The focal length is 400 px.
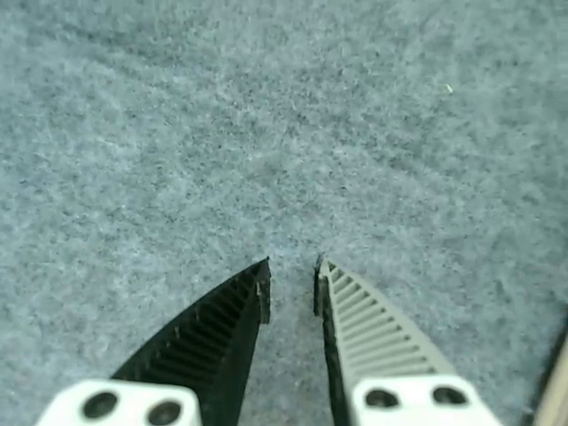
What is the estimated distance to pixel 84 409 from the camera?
2.69 inches

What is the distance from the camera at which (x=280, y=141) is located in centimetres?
12.3

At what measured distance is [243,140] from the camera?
12.3cm

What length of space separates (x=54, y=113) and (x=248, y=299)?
8.2 centimetres

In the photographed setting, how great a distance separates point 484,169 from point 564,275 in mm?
43

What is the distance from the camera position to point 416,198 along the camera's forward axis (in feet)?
0.408

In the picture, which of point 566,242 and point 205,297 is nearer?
point 205,297

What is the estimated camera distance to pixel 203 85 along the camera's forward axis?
12.1 centimetres

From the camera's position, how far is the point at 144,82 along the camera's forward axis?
0.121 meters

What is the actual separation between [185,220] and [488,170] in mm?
95

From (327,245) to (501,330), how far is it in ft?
0.207

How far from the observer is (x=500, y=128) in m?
0.121

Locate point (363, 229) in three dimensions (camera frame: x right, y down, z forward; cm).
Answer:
(2.5, 0.5, 12.6)

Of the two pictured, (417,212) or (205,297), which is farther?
(417,212)

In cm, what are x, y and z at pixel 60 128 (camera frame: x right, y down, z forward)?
(-6.8, -2.6, 12.3)

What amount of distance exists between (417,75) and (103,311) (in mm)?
123

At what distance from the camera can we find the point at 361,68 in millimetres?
119

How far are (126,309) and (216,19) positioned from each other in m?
0.094

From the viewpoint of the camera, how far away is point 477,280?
128 mm

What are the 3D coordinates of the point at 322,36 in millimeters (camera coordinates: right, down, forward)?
(12, -52, 118)
